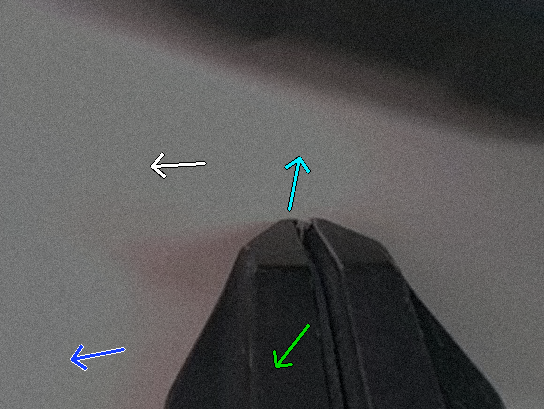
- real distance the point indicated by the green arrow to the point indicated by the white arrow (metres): 0.052
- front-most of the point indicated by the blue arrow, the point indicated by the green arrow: point indicated by the green arrow
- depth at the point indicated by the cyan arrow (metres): 0.112
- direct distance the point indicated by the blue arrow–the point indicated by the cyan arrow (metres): 0.044
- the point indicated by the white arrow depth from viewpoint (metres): 0.108
